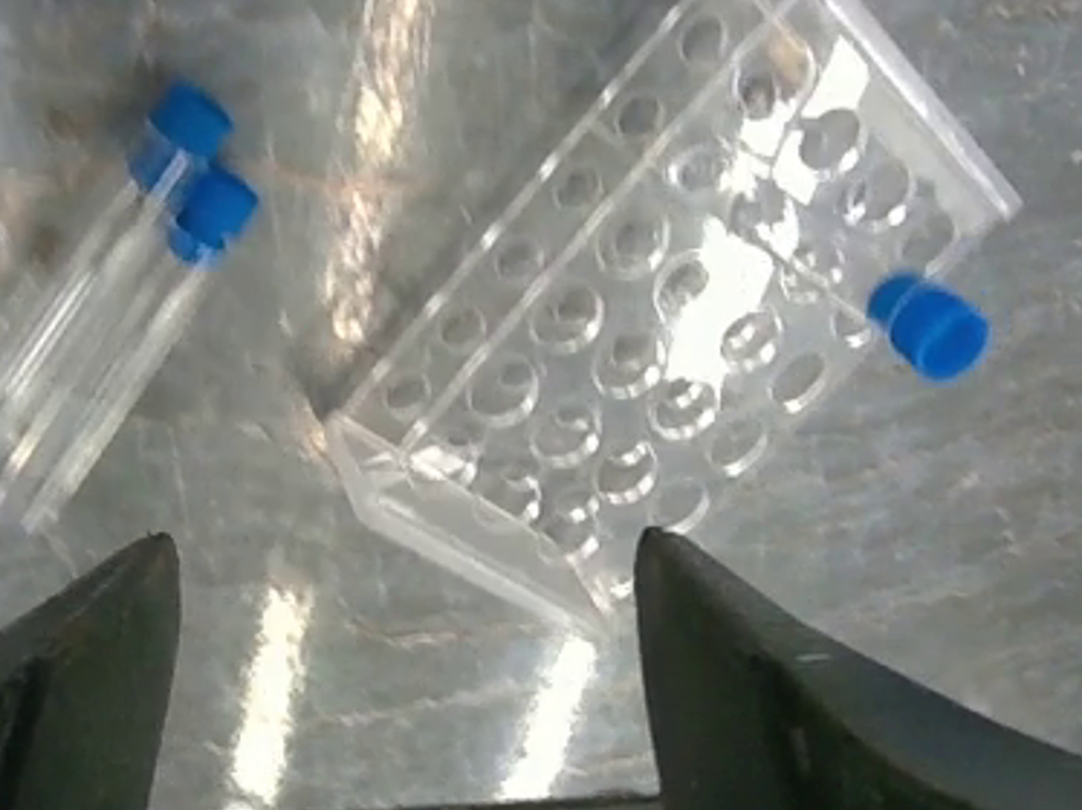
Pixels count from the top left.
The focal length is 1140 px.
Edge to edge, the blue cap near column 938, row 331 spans 12 mm.
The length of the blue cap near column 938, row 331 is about 19 mm.
